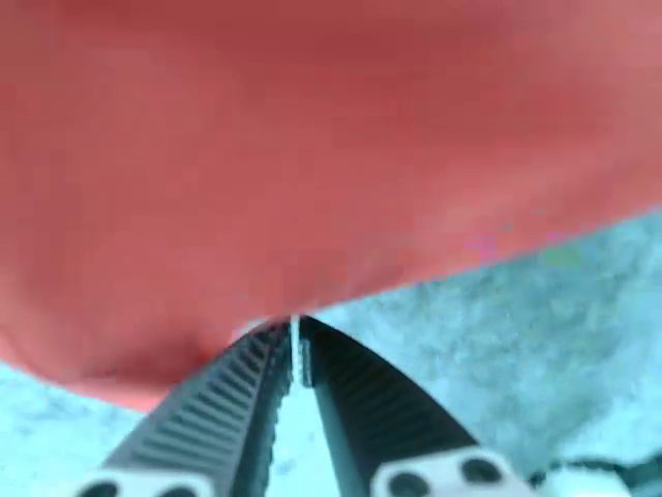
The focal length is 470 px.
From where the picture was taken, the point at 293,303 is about 12.3 cm away.
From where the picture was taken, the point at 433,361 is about 15.6 cm away.
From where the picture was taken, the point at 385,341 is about 14.4 cm away.
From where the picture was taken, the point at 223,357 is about 10.7 cm away.
